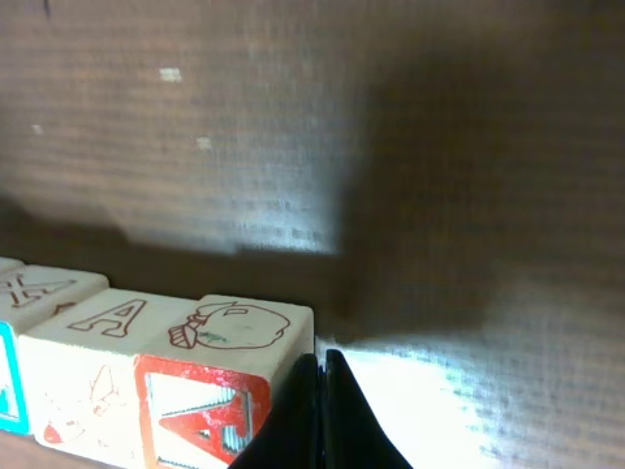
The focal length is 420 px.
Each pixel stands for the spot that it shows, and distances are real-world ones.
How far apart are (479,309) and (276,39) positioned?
7.4 centimetres

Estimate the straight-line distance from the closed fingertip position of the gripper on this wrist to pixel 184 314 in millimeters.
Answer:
34

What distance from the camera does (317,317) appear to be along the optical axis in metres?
0.10

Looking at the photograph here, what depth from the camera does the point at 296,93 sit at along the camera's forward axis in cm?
9.3

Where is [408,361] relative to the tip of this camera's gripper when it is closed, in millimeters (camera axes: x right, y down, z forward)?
(24, -4, 7)

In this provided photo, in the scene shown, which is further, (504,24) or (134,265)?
(134,265)

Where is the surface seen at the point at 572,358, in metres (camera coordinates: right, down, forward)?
(0.057, 0.027, 0.092)

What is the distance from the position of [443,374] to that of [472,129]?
5.7cm

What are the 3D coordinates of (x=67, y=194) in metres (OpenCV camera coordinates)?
(-0.068, -0.011, 0.116)

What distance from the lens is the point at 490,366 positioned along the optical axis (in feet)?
0.32

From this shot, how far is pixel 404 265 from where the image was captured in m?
0.10

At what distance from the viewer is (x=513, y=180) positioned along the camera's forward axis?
0.09m

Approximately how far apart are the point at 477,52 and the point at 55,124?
0.344 feet

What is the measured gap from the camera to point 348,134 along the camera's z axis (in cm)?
9.2

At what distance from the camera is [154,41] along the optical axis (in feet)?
0.32

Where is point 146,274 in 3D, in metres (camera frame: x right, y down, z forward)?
(-0.045, 0.011, 0.115)

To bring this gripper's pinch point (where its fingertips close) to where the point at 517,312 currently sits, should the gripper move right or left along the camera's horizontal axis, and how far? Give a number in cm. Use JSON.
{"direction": "right", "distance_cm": 4.5}

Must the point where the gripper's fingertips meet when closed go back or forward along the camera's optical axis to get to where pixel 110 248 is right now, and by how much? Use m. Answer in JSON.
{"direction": "forward", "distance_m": 0.021}

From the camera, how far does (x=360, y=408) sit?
0.220 ft

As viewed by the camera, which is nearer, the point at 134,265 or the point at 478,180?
the point at 478,180

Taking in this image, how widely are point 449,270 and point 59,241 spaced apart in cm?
10.7

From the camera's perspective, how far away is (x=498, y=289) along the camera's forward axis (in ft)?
0.30

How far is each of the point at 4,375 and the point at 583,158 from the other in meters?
0.13

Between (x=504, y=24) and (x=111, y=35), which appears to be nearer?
(x=504, y=24)

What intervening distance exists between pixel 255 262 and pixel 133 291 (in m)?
0.04
